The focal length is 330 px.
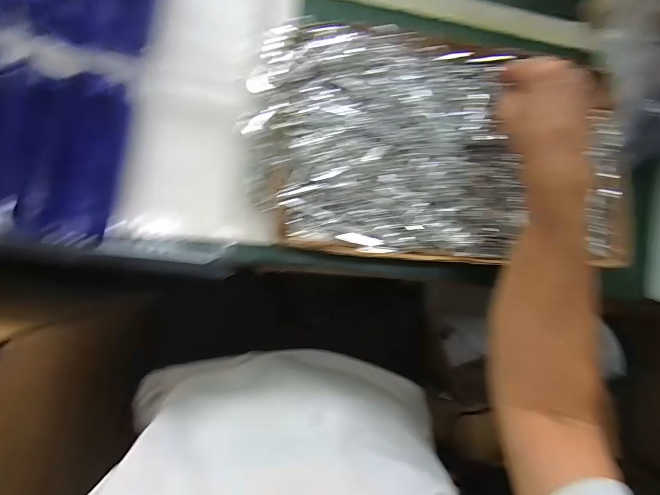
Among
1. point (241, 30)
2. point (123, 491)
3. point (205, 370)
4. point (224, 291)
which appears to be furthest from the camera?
point (224, 291)

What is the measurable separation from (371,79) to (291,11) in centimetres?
14.2

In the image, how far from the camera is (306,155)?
13.59 inches

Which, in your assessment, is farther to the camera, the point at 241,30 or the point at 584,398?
the point at 241,30

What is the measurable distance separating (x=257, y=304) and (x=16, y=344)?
27.3 cm

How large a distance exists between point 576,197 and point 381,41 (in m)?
0.260

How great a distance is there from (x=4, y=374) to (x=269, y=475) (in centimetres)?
24.7

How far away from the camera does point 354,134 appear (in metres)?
0.354

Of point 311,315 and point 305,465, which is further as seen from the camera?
point 311,315

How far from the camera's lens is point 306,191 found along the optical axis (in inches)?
13.77

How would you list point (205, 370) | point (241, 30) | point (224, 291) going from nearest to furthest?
point (241, 30) → point (205, 370) → point (224, 291)

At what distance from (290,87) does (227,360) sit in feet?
1.221

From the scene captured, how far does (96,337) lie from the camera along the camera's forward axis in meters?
0.472

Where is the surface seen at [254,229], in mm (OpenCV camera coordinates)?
(-83, -20, 355)

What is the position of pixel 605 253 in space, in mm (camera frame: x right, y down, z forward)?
(339, 7, 402)

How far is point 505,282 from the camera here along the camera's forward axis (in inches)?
14.10

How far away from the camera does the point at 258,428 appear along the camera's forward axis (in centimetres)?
34.3

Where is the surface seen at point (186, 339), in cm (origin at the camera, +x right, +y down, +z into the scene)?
(-21.7, 13.9, 49.3)

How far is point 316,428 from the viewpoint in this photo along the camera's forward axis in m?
0.344

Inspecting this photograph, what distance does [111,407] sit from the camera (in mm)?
470

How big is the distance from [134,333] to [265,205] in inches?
13.42

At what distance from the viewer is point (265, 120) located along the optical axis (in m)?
0.351
